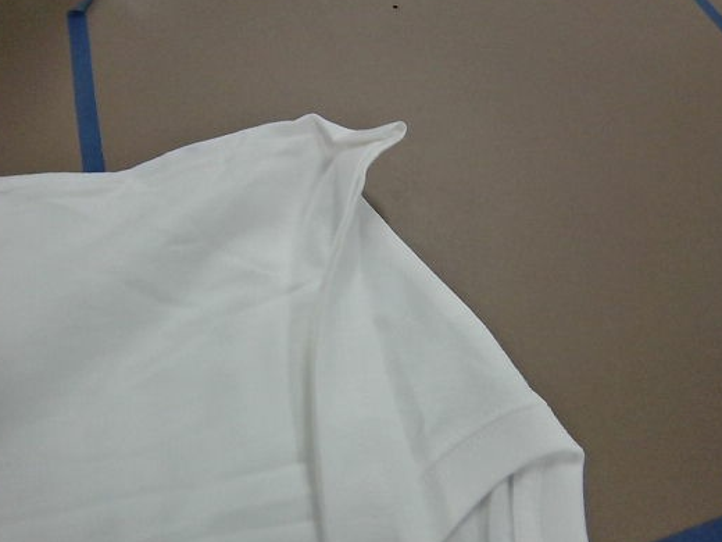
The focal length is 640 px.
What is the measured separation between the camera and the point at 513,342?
0.279 m

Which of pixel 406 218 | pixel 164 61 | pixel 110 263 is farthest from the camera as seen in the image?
pixel 164 61

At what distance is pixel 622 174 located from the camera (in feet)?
1.120

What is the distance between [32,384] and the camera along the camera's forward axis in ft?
0.808

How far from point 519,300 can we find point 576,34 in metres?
0.208

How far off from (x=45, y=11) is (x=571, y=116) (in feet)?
0.992

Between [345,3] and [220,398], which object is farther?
[345,3]

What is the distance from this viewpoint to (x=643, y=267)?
12.15 inches

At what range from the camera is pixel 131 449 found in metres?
0.236

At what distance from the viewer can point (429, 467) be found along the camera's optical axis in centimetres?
24.3

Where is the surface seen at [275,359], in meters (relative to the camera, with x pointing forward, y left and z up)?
(0.263, 0.035, -0.036)

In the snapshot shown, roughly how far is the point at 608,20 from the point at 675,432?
27.5 centimetres

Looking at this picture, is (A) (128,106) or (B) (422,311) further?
(A) (128,106)

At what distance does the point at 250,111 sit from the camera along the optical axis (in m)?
0.338

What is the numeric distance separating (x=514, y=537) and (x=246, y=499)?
0.097 m

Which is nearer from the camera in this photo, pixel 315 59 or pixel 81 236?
pixel 81 236

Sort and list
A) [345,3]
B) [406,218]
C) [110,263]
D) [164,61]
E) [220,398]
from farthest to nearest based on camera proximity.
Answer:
[345,3] → [164,61] → [406,218] → [110,263] → [220,398]

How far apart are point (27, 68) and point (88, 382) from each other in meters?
0.187

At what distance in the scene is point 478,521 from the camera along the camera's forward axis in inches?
9.18

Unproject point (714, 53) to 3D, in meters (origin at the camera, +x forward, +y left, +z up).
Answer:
(0.408, -0.225, 0.138)

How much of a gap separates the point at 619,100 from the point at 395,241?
17.5cm

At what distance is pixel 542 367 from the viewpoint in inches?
10.80

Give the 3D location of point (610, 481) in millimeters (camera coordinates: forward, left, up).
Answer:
(250, -97, -82)
